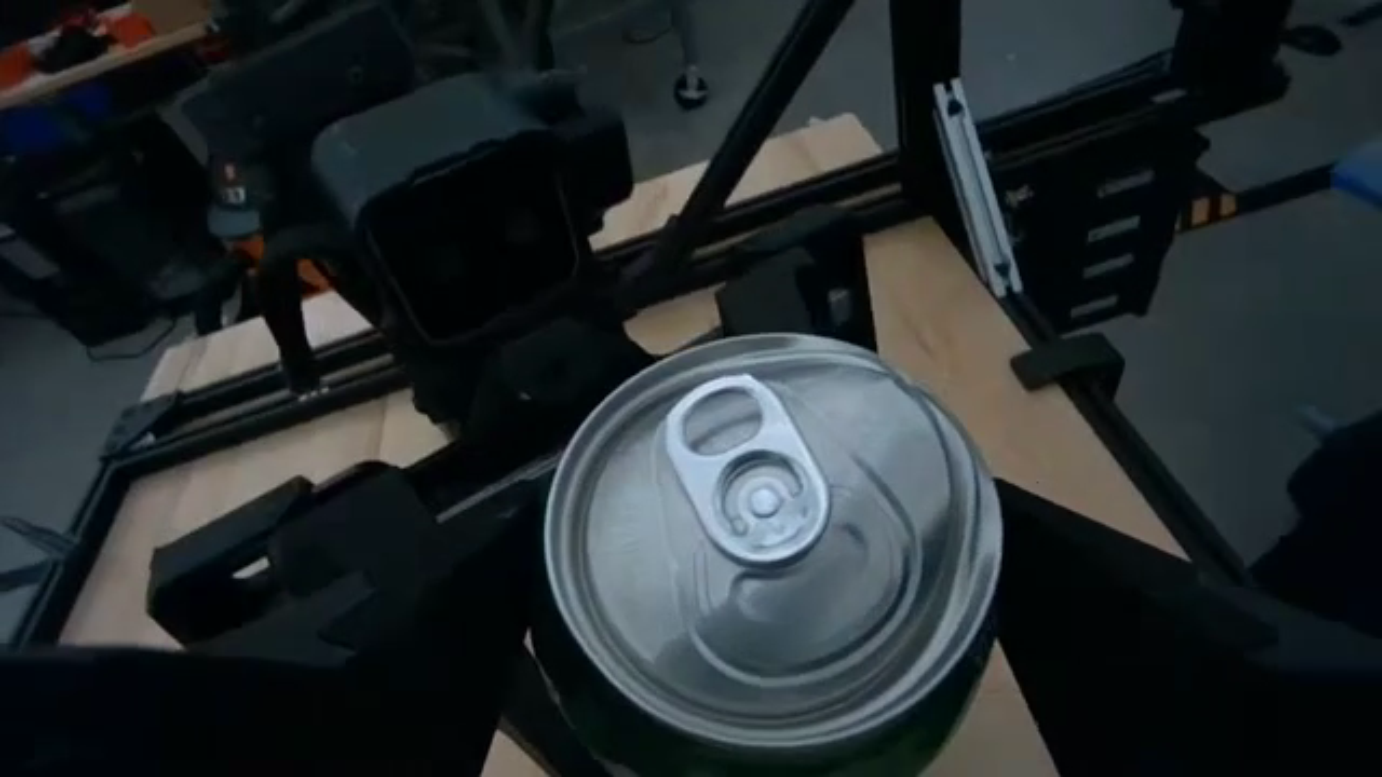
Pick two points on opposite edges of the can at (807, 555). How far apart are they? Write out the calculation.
Actual size ≈ 5.6 cm
Endpoints: (545, 555), (998, 555)
Size in the image = 998 − 545 = 453 px
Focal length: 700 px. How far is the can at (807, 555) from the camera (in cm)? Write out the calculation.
Depth = focal length × actual size / size in the image = 700 × 5.6 / 453 = 8.7 cm
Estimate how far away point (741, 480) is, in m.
0.089
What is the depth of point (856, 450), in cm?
9.2
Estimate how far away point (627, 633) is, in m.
0.083
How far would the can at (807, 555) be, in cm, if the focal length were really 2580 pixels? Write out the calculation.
Depth = focal length × actual size / size in the image = 2580 × 5.6 / 453 = 31.9 cm
